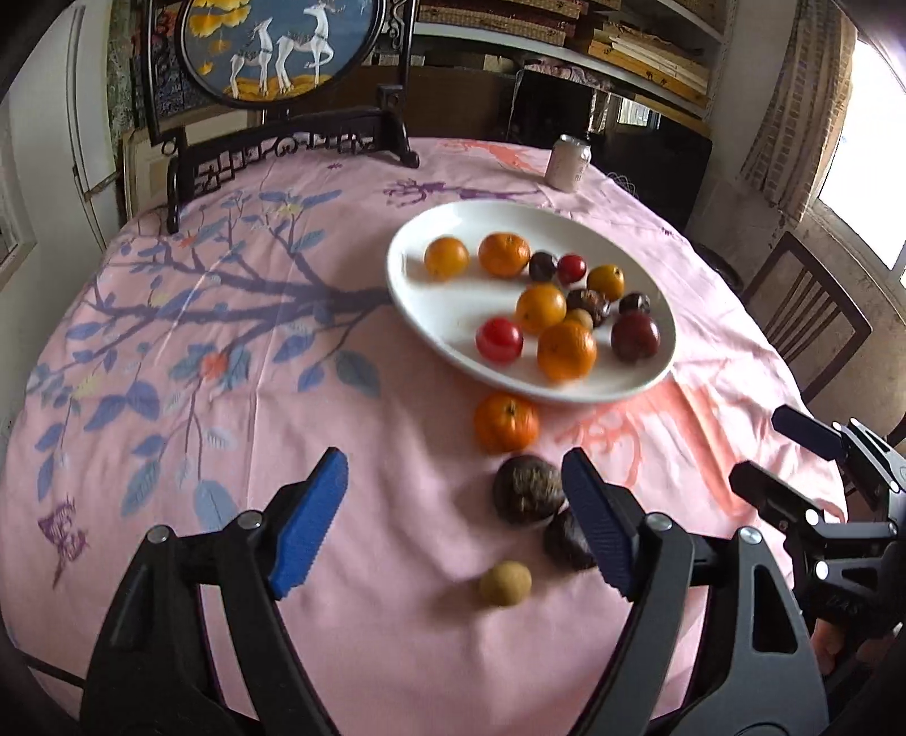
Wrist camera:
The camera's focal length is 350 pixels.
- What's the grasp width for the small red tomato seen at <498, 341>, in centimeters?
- 3.1 centimeters
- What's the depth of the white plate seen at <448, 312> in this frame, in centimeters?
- 26.5 centimeters
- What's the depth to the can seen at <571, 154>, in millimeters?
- 461 millimeters
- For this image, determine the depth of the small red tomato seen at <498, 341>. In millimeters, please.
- 219 millimeters
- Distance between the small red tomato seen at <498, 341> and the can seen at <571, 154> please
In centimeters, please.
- 42.5 centimeters
